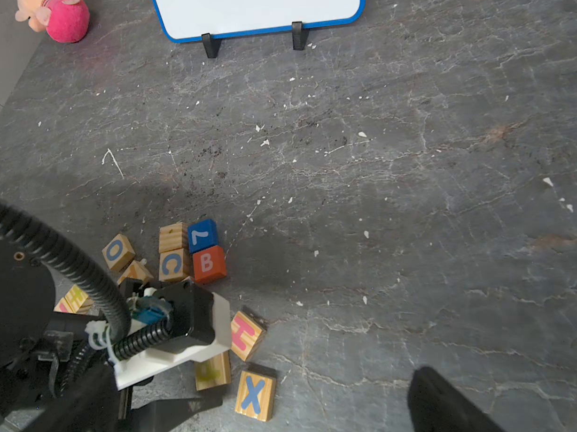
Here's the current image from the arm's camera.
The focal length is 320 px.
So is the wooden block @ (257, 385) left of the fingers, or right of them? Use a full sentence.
To bring the tool in line with the wooden block @ (257, 385), nudge it left.
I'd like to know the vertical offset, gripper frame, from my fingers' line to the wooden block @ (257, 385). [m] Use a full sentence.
In the gripper's own frame, the wooden block @ (257, 385)'s up/down displacement from the approach line is 0.166m down.
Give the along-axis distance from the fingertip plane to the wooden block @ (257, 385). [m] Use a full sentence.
The forward offset of the wooden block @ (257, 385) from the gripper's fingertips along the approach axis is 0.113m.
